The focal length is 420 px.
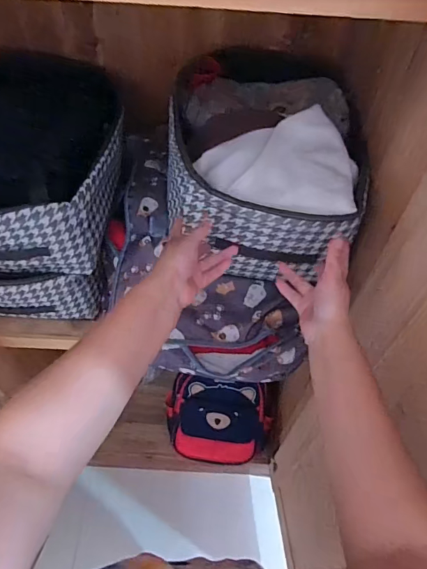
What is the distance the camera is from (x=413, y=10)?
402 millimetres

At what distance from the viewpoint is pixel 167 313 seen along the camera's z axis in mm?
465

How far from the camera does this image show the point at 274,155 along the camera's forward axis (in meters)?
0.601

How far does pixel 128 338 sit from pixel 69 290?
0.360 m

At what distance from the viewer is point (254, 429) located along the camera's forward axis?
1248 millimetres

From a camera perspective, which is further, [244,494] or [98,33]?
[244,494]

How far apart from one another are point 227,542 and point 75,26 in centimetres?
144.5

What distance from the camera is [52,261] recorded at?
689mm

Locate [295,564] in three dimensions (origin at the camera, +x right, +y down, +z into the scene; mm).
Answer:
(209, 714, 1060)

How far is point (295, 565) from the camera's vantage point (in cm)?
106.0

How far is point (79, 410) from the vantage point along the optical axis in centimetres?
38.8

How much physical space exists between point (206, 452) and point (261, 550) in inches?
13.63

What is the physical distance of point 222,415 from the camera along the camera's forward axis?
1.246 m

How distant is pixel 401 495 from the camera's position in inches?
14.55

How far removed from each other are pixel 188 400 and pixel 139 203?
0.699 meters

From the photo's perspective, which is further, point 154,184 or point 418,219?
point 154,184

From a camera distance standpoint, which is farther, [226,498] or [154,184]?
[226,498]

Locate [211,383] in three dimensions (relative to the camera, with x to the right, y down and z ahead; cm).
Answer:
(-0.5, 29.6, 124.8)

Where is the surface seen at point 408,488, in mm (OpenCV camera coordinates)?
(173, 181, 370)

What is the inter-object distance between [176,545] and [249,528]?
0.788ft

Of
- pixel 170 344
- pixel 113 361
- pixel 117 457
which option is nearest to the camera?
pixel 113 361

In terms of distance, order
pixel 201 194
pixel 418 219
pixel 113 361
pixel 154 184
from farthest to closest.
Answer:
pixel 154 184 → pixel 201 194 → pixel 418 219 → pixel 113 361

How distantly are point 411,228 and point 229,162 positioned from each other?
0.264 meters
